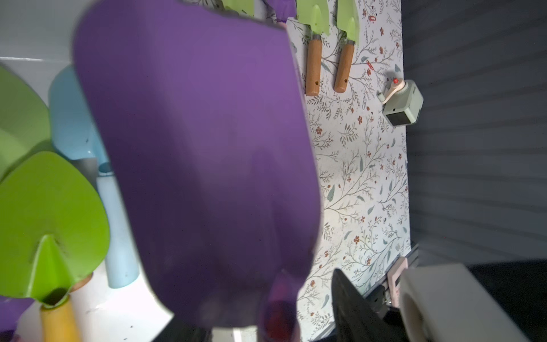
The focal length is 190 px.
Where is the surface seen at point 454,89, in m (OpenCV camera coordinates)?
(0.440, -0.184, 0.463)

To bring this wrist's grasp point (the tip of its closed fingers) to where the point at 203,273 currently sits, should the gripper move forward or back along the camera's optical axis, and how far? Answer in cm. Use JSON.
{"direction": "back", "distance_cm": 3.7}

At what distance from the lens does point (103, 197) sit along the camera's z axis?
0.553 ft

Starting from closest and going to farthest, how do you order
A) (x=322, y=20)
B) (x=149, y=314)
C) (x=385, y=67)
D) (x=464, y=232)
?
(x=149, y=314) < (x=322, y=20) < (x=385, y=67) < (x=464, y=232)

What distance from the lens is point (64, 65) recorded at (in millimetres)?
168

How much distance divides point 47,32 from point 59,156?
4.03 inches

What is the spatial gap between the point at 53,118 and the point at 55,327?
15.3cm

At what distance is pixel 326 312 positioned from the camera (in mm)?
385

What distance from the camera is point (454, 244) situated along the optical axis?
523 mm

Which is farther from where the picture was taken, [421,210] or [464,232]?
[421,210]

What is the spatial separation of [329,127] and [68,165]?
1.161 ft

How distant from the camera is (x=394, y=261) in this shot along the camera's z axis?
20.79 inches

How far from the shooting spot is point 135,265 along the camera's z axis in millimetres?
189

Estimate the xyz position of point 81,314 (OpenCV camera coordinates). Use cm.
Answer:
(-18.4, 13.0, 18.4)

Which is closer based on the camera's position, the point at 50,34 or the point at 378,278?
the point at 50,34

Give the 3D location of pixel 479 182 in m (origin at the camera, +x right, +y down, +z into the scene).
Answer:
(0.495, 0.027, 0.459)

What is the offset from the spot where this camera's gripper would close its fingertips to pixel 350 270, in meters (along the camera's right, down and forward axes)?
(0.171, 0.156, 0.328)

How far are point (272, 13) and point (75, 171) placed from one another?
0.30 m

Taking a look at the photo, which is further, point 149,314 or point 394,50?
point 394,50

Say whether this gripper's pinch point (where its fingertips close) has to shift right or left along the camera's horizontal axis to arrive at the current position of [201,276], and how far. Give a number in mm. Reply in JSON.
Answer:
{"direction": "left", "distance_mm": 22}

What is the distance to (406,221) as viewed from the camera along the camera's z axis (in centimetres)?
55.5

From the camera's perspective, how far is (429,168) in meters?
0.53

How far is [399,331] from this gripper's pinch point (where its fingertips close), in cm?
9.3

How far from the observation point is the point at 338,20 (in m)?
0.35

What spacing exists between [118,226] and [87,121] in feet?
0.29

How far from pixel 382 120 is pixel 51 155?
0.55m

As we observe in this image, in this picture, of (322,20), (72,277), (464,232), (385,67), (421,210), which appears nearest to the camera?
(72,277)
